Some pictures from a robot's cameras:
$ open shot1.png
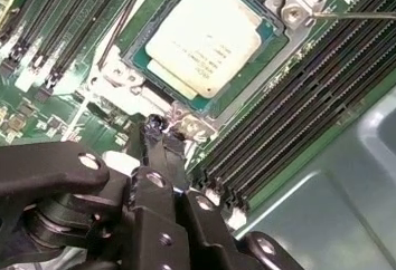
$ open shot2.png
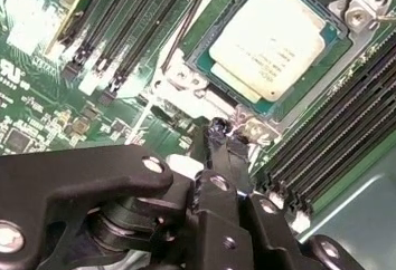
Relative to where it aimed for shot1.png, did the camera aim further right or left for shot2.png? Left
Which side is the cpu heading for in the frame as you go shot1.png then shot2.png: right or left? Right
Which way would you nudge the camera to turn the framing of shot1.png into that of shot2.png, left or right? Left
